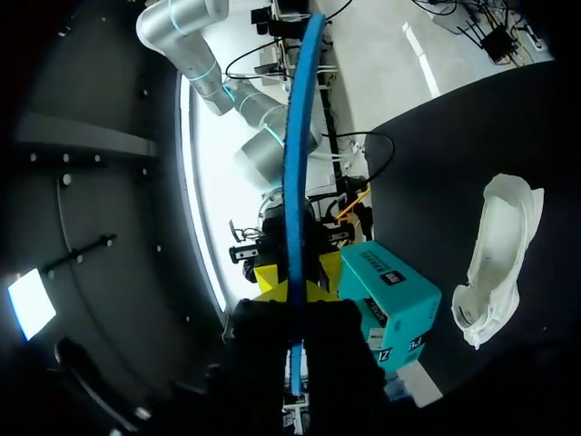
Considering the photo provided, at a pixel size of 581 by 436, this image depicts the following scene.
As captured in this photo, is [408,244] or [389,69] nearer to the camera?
[408,244]

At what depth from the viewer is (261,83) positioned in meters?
2.73

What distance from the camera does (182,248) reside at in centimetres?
278.6

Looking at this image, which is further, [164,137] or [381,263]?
[164,137]

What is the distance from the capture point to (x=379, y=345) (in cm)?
47.7

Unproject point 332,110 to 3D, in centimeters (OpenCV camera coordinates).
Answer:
(60.2, -171.4, 286.8)

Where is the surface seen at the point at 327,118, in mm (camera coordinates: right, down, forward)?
(514, -1589, 2955)

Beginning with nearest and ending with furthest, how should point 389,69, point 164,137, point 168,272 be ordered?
point 389,69, point 164,137, point 168,272

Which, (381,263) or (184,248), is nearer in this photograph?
(381,263)

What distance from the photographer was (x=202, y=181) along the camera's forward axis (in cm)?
297.3

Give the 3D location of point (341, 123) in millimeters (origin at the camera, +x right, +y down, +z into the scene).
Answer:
(687, -1364, 2660)

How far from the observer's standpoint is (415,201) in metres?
0.41

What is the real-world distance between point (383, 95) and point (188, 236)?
3316 mm

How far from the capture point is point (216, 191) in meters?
3.02

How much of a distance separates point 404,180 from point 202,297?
11.813 feet

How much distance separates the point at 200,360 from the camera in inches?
96.40

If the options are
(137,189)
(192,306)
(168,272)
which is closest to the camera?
(137,189)

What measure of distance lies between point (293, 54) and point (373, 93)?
1.98 meters

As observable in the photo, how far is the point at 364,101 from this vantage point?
5.998 feet

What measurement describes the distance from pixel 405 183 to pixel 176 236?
3.30 m

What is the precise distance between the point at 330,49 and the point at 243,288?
4443mm

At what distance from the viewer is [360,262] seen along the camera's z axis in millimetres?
550

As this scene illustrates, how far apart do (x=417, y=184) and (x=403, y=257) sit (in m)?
0.23
